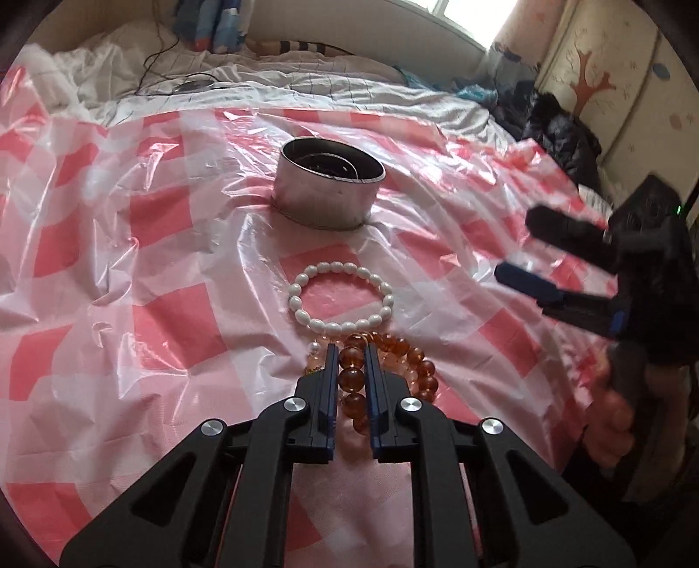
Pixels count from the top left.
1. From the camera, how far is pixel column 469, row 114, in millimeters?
767 millimeters.
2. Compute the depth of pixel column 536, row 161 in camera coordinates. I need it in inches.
24.2 inches.
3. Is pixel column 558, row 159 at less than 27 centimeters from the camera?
No.
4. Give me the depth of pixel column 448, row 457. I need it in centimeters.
5.5 centimeters.
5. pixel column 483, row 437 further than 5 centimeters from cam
Yes.
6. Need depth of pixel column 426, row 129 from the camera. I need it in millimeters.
451 millimeters.
